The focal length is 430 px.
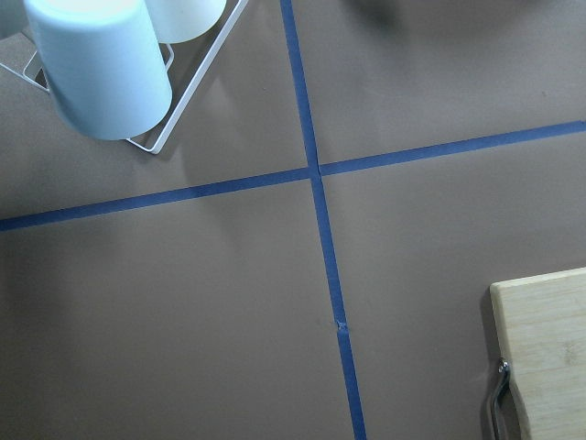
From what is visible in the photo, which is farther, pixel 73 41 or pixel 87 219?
pixel 87 219

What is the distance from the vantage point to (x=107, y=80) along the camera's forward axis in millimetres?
236

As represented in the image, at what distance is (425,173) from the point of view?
14.12 inches

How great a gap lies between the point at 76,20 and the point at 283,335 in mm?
262

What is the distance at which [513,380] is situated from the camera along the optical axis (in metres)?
0.34

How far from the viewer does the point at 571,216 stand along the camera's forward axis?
35.6 cm

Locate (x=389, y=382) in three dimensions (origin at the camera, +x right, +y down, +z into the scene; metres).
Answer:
(0.080, 0.133, 0.354)

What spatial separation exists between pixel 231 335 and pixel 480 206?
9.24 inches

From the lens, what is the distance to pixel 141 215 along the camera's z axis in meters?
0.36

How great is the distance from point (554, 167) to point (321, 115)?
0.20 meters

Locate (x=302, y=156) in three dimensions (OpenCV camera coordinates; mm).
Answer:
(8, -56, 361)

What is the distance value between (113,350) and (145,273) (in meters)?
0.07

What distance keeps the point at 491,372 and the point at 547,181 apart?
0.17m

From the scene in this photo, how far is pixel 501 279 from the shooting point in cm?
35.5

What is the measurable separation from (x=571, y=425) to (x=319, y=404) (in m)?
0.20

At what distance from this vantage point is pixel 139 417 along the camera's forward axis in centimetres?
35.6

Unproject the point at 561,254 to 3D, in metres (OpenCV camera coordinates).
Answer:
(0.224, 0.027, 0.355)

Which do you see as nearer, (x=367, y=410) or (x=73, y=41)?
(x=73, y=41)

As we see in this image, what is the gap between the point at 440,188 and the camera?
358 millimetres

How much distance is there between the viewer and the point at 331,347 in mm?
355

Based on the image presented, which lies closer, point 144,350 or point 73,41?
point 73,41
